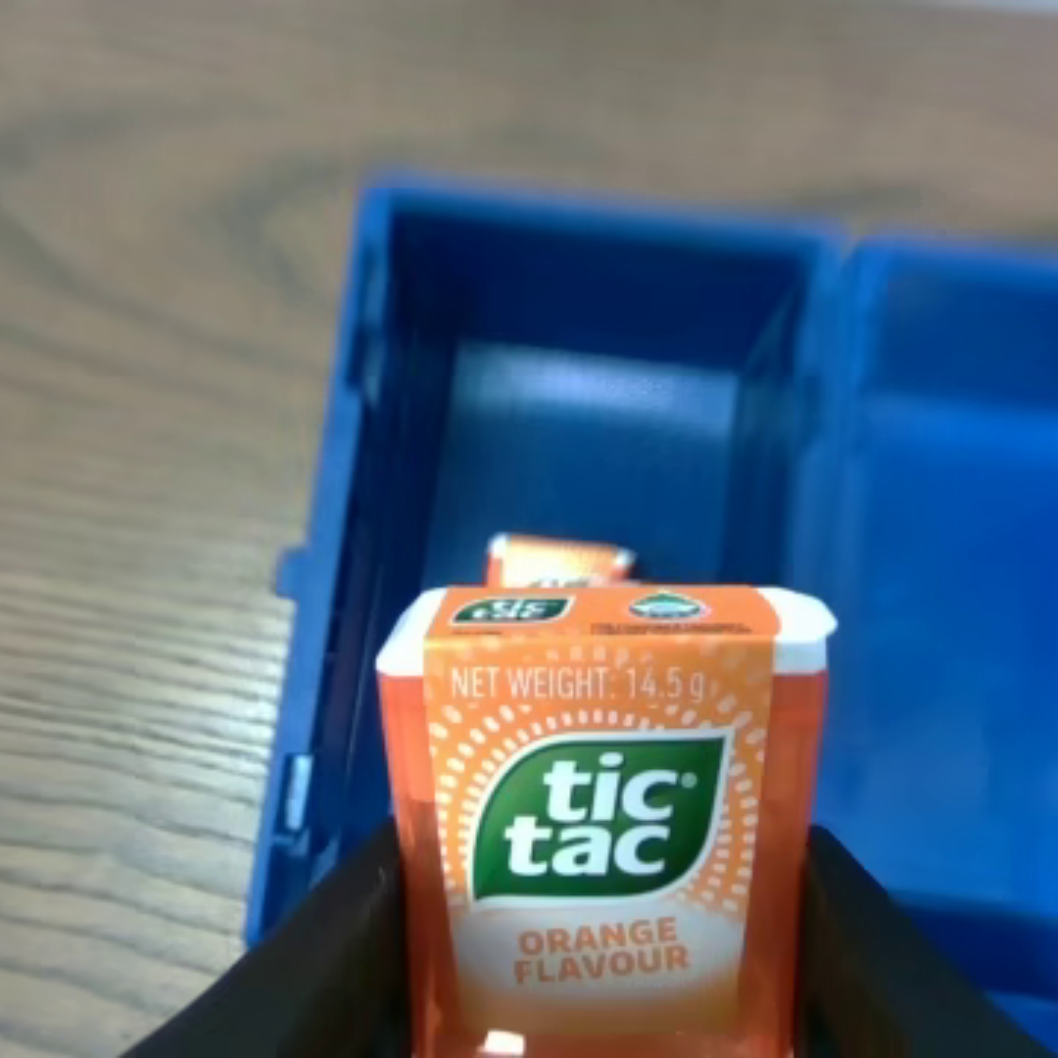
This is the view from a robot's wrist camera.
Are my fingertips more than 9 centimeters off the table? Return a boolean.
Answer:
true
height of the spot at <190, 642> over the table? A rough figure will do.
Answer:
0 centimeters
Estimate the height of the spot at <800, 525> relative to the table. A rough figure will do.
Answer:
8 centimeters
